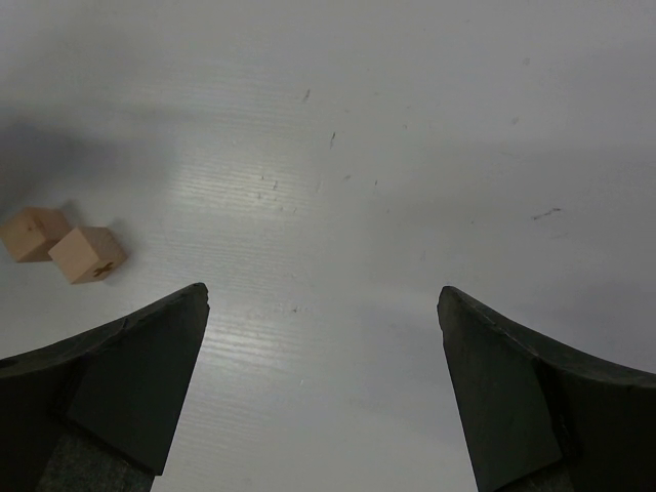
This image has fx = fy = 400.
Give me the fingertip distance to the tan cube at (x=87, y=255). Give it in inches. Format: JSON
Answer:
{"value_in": 8.1}
